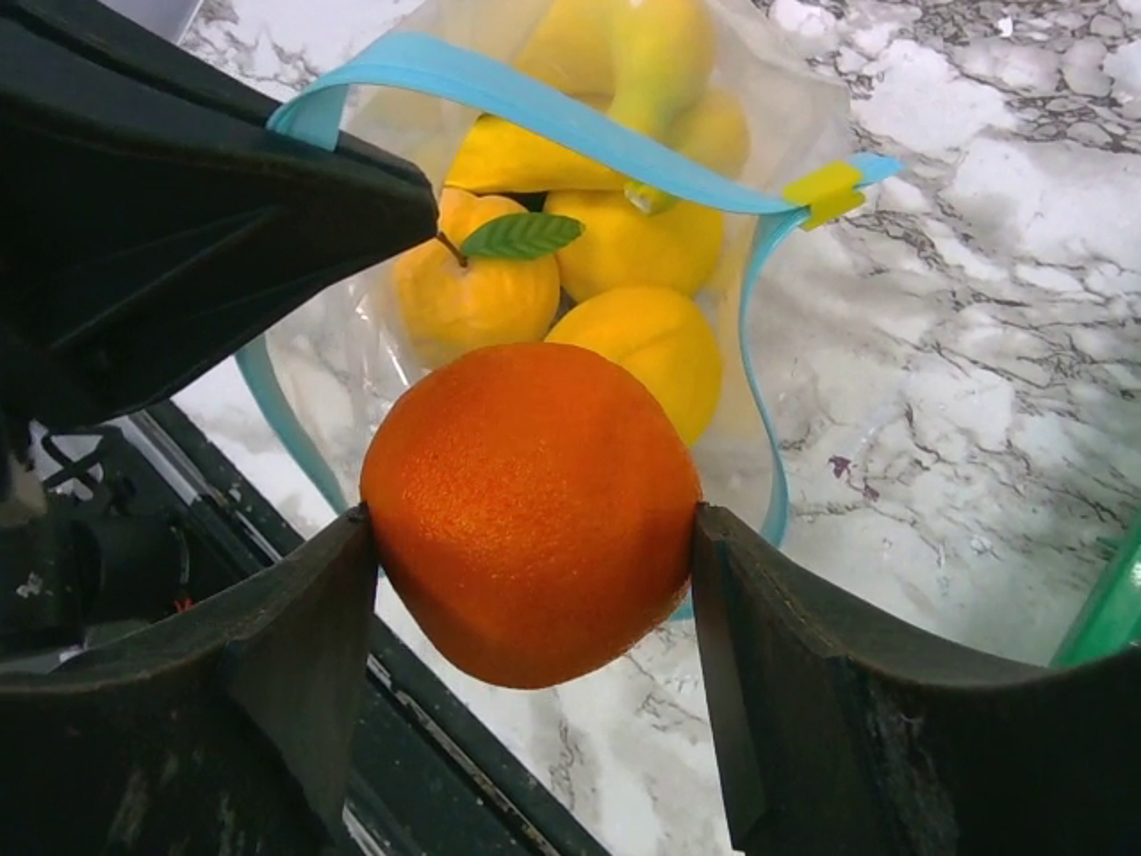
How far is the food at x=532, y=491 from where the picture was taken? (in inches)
4.8
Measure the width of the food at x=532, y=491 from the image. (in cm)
6.2
